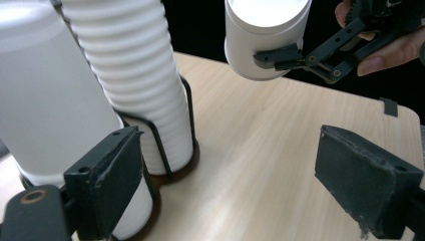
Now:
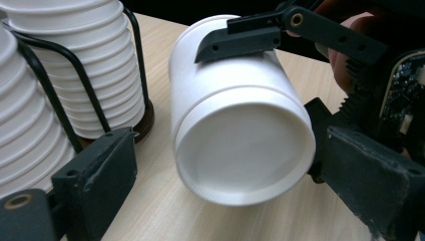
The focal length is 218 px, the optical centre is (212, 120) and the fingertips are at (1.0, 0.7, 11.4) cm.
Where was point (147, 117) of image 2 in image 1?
[195, 156]
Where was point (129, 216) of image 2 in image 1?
[188, 237]
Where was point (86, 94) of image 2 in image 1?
[156, 146]
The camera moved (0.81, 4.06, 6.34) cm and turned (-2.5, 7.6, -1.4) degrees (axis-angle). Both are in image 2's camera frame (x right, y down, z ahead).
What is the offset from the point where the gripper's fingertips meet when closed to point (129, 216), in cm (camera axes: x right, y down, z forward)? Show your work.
Same point in image 1: (188, 237)
Lens distortion: small
With the camera's turn undone = (188, 237) rotated by (2.5, -7.6, 1.4) degrees = (156, 227)
Shift in x = 156 - 129 = 27 px
Pixels from centre = 156 - 212 = -56 px
Depth = (focal length · move right - pixels from centre · move ahead) / shift = (218 · 0.81 - (-56) · 6.34) / 27 = (176.58 - (-355.04)) / 27 = 531.62 / 27 = 19.7 cm
Right of the camera = (x - centre x) · depth / focal length = (129 - 212) · 19.7 / 218 = -7.5 cm
Down from the camera = (y - centre y) · depth / focal length = (216 - 120) · 19.7 / 218 = 8.7 cm
Offset = (right, down, depth) - fingertips = (-7.5, 8.7, 19.7) - (1.0, 0.7, 11.4) = (-8.5, 8.0, 8.3) cm
If I closed now, would that point be between the fingertips? no
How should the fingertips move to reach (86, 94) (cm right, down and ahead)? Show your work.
Same point in image 1: (156, 146)
Lens distortion: small
With the camera's turn undone = (156, 146) rotated by (2.5, -7.6, 1.4) degrees = (124, 136)
Shift in y = 136 - 94 = 42 px
Pixels from centre = 136 - 120 = 16 px
Depth = (focal length · move down - pixels from centre · move ahead) / shift = (218 · 4.06 - 16 · 6.34) / 42 = (885.08 - 101.44) / 42 = 783.64 / 42 = 18.7 cm
Right of the camera = (x - centre x) · depth / focal length = (86 - 212) · 18.7 / 218 = -10.8 cm
Down from the camera = (y - centre y) · depth / focal length = (94 - 120) · 18.7 / 218 = -2.2 cm
Offset = (right, down, depth) - fingertips = (-10.8, -2.2, 18.7) - (1.0, 0.7, 11.4) = (-11.8, -2.9, 7.3) cm
If I closed now, would that point be between the fingertips? no
